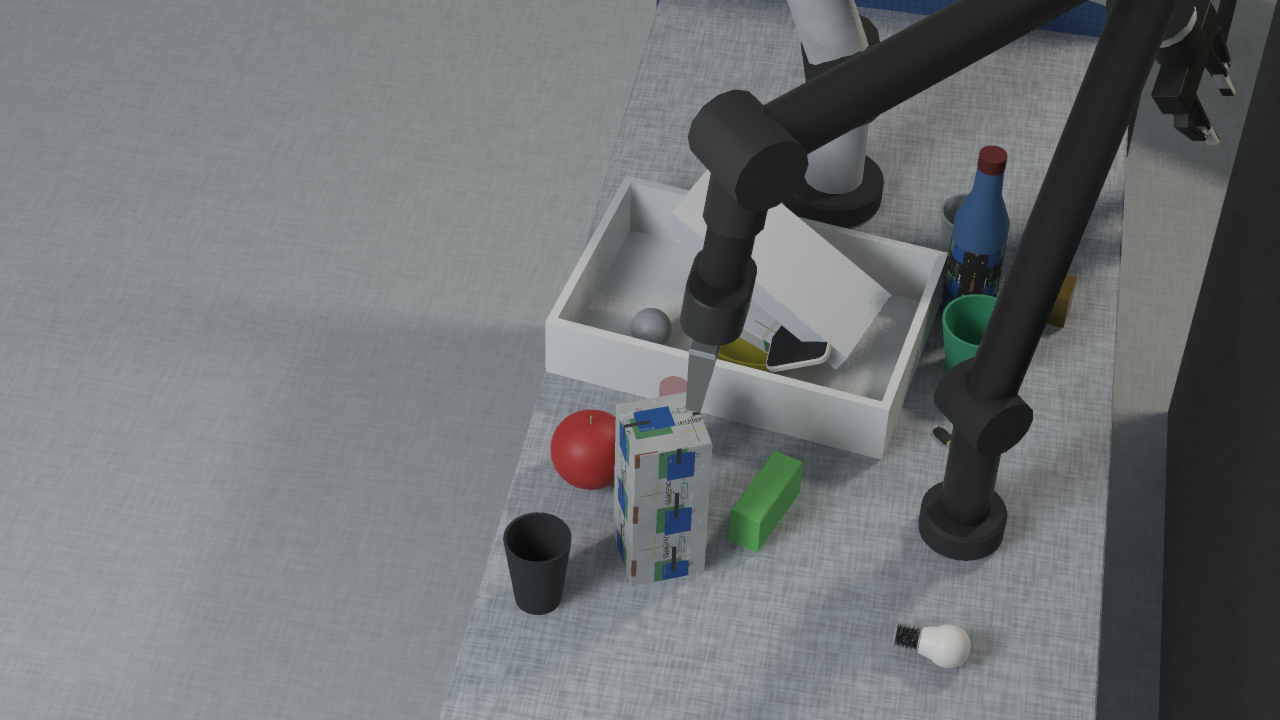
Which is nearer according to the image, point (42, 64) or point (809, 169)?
point (809, 169)

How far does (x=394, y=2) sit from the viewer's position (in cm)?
411.6

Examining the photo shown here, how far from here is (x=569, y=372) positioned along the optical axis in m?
2.497

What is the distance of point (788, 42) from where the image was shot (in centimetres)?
294.4

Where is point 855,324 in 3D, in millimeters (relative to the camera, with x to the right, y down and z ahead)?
(230, -38, 2452)

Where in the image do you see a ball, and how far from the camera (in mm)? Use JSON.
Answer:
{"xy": [651, 326], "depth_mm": 2501}

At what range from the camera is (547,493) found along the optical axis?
2382mm

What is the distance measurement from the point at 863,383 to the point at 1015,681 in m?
0.418

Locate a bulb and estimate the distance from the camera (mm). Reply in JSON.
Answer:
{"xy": [935, 643], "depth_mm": 2209}

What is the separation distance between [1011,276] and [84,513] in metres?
1.611

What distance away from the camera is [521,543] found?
88.86 inches

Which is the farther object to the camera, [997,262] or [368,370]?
[368,370]

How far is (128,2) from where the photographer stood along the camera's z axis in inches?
161.35

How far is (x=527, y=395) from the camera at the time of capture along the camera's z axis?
3422 millimetres

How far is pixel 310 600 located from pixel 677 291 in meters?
0.832

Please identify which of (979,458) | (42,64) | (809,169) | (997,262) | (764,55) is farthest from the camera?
(42,64)

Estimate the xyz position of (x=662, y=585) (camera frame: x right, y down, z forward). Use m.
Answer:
(0.023, 0.226, 2.297)

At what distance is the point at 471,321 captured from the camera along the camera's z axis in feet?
11.591

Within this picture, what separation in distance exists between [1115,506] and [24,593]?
153.4 cm
